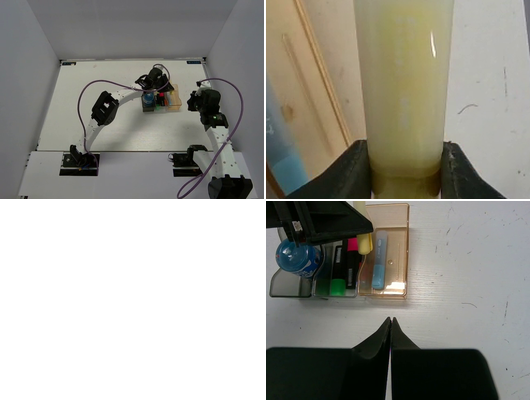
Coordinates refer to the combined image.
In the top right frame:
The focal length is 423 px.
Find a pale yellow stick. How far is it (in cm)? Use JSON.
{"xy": [403, 24], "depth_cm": 10.5}
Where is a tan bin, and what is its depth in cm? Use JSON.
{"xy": [317, 45], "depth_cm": 23.9}
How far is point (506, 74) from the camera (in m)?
0.41
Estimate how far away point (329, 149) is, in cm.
25.5
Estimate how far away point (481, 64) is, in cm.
37.2
